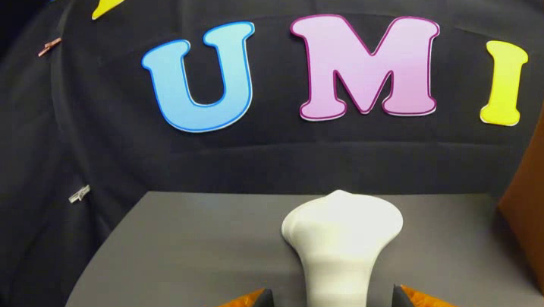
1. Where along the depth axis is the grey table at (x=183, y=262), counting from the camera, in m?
0.261
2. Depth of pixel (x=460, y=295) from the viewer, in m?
0.134
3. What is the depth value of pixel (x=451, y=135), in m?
0.588
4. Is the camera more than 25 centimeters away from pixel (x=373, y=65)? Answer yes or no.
Yes.
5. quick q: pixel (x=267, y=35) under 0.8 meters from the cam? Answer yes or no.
Yes.
